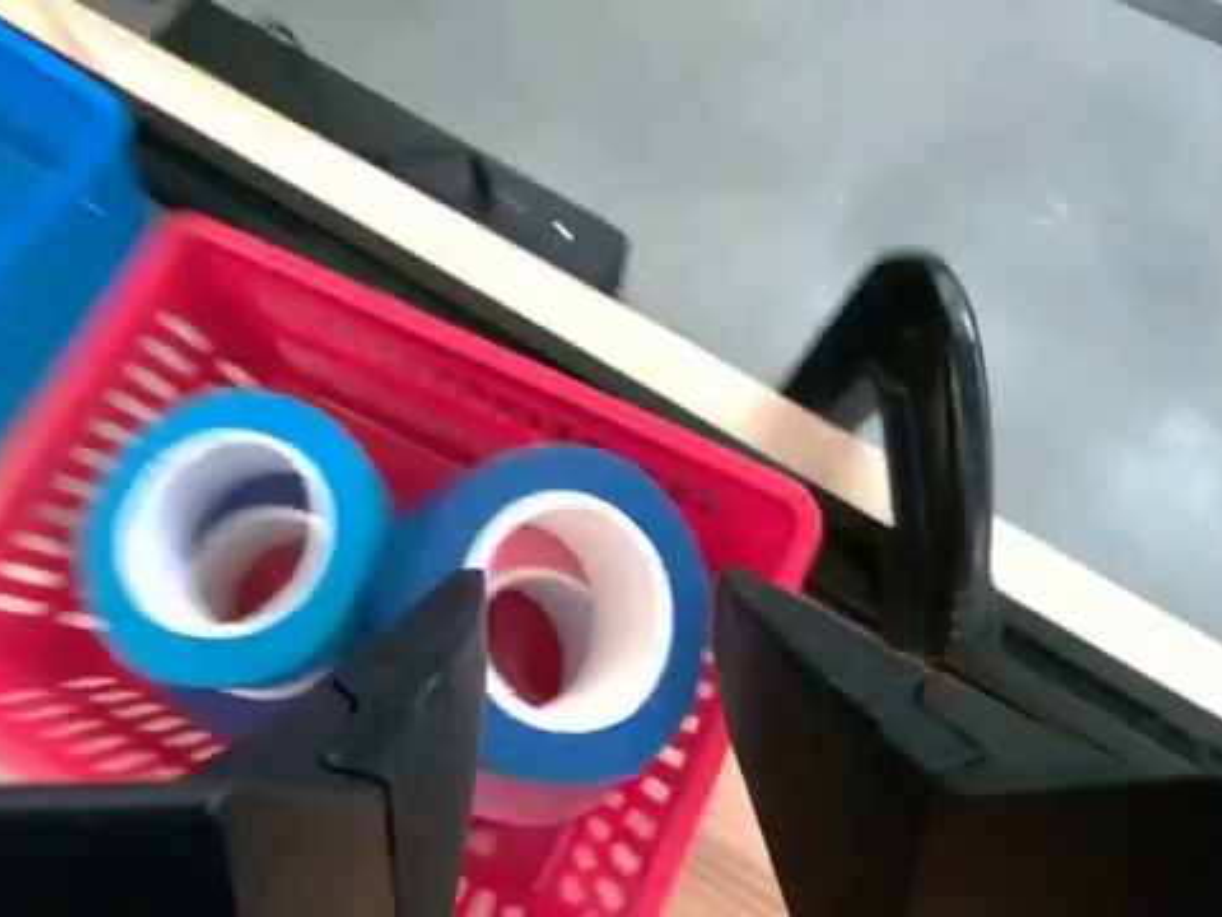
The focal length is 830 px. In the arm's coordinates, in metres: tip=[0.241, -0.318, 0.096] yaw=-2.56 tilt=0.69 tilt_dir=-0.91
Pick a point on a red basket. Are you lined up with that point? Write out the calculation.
Red basket: pixel (225, 317)
Going straight down, the gripper lands at: (609, 639)
Error right in the picture ~ -0.088 m
Error up in the picture ~ 0.077 m
Picture right, in the arm's axes = (cos(yaw), sin(yaw)) = (cos(-2.56), sin(-2.56)) = (-0.836, -0.549)
Picture up, in the arm's axes = (-sin(yaw), cos(yaw)) = (0.549, -0.836)
Move = error right * picture right + error up * picture up = -0.088 * (-0.836, -0.549) + 0.077 * (0.549, -0.836) = (0.116, -0.016) m
Target = tip + move = (0.241, -0.318) + (0.116, -0.016) = (0.357, -0.334) m
Distance to move = sqrt(0.116**2 + (-0.016)**2) = 0.117 m
Lined up (within 0.02 m)? 0.117 >= 0.02, so no
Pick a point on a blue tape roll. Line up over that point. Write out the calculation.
Blue tape roll: pixel (248, 449)
Going straight down, the gripper lands at: (609, 639)
Error right in the picture ~ -0.073 m
Error up in the picture ~ 0.040 m
Picture right, in the arm's axes = (cos(yaw), sin(yaw)) = (cos(-2.56), sin(-2.56)) = (-0.836, -0.549)
Picture up, in the arm's axes = (-sin(yaw), cos(yaw)) = (0.549, -0.836)
Move = error right * picture right + error up * picture up = -0.073 * (-0.836, -0.549) + 0.040 * (0.549, -0.836) = (0.083, 0.007) m
Target = tip + move = (0.241, -0.318) + (0.083, 0.007) = (0.324, -0.311) m
Distance to move = sqrt(0.083**2 + 0.007**2) = 0.083 m
Lined up before the move (within 0.02 m)? 0.083 >= 0.02, so no
